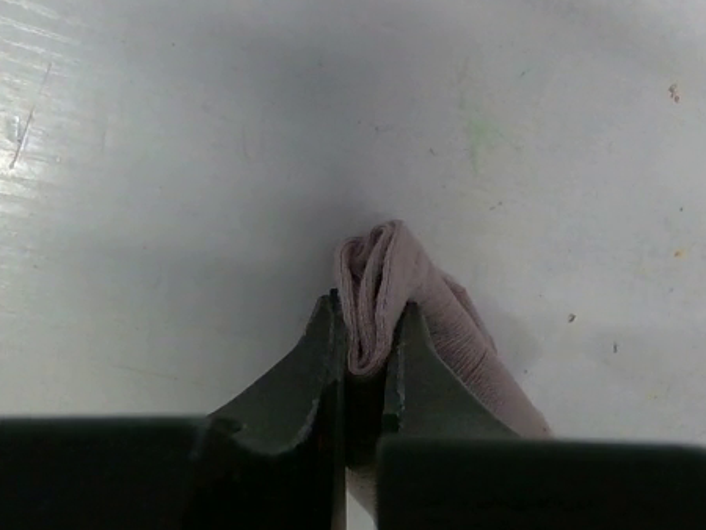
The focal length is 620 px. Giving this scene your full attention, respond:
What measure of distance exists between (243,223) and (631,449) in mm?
129

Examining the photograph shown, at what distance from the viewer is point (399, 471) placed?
0.03 m

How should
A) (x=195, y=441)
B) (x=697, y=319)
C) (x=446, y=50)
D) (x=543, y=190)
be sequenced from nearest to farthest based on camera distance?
1. (x=195, y=441)
2. (x=446, y=50)
3. (x=543, y=190)
4. (x=697, y=319)

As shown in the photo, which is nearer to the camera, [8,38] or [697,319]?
[8,38]

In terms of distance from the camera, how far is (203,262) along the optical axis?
0.15m

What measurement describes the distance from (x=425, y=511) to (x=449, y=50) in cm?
13.4

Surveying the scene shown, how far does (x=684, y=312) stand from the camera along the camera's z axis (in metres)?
0.21

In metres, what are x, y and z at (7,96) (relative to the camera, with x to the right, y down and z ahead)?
(-0.069, -0.034, 0.127)

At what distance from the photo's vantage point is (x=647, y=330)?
207 mm

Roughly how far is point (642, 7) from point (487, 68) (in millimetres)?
47

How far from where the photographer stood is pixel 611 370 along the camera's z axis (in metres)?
0.21

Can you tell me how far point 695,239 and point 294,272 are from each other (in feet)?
0.44

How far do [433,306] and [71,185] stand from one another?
0.09 m

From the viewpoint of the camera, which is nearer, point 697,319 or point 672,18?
point 672,18

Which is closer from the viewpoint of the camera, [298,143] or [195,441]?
[195,441]

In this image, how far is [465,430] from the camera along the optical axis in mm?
33

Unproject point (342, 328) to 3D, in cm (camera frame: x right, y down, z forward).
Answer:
(-0.2, 1.2, 12.1)

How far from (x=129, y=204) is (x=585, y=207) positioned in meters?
0.12

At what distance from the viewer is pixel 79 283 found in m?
0.15

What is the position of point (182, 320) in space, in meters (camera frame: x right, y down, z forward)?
(-0.042, 0.014, 0.159)

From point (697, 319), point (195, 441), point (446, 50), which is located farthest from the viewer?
point (697, 319)

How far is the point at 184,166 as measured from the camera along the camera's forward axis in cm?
14.3

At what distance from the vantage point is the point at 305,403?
0.09 metres
